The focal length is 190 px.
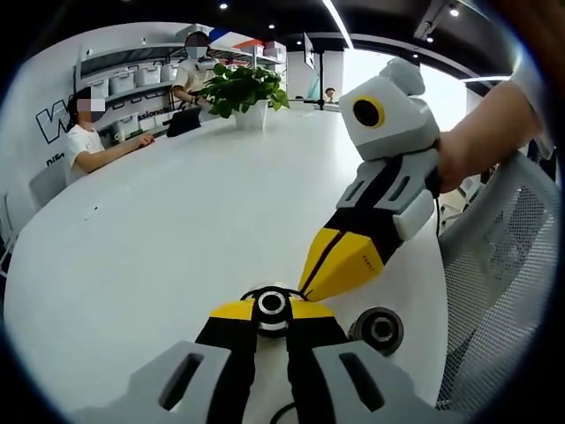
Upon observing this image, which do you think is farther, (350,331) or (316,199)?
(316,199)

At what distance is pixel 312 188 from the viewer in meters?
0.294

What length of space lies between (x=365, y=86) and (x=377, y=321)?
6.76 inches

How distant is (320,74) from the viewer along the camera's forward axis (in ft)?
4.932

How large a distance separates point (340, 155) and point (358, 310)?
1.283 ft

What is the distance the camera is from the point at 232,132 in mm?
675

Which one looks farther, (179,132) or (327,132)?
(179,132)

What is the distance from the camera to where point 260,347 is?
0.362 feet

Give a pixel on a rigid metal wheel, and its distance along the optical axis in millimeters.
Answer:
(272, 303), 123 millimeters

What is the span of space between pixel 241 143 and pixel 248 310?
0.523m

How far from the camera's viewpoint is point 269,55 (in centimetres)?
286.5

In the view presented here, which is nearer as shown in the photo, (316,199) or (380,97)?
(380,97)

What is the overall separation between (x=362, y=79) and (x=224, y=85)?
4.839 metres

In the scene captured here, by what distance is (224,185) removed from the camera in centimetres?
30.9

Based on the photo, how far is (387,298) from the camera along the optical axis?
137 millimetres

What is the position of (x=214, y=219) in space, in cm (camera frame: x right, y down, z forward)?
(-8.5, 0.5, 23.2)

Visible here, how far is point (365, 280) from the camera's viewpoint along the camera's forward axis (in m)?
0.098

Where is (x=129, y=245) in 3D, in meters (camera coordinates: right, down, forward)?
(-0.203, 0.040, 0.189)
